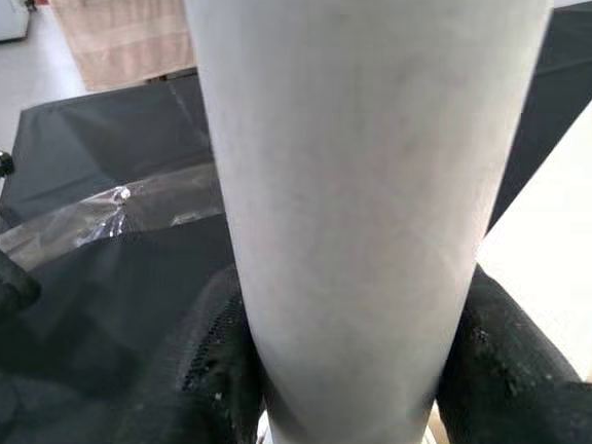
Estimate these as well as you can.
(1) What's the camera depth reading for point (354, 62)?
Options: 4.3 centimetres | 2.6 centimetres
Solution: 4.3 centimetres
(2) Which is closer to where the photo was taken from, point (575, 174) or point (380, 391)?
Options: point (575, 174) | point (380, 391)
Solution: point (380, 391)
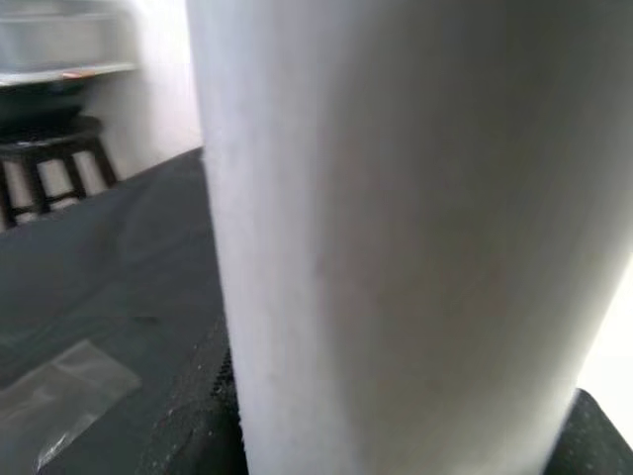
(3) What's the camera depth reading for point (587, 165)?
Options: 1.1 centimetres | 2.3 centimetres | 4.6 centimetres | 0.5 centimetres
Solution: 4.6 centimetres
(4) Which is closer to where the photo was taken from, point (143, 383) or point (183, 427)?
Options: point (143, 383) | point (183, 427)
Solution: point (183, 427)
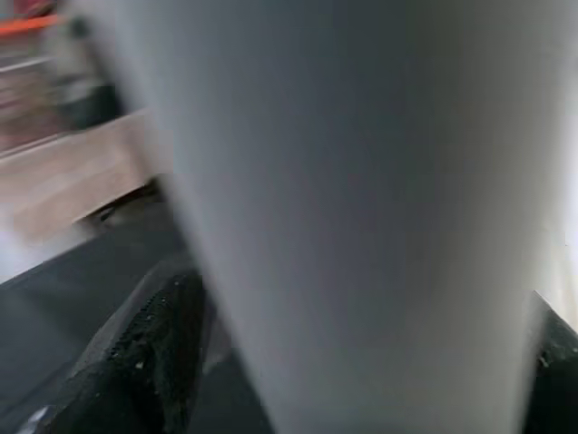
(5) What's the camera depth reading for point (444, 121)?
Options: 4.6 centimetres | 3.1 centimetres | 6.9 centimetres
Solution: 4.6 centimetres
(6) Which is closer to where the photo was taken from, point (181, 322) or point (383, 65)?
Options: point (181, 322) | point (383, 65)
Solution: point (383, 65)
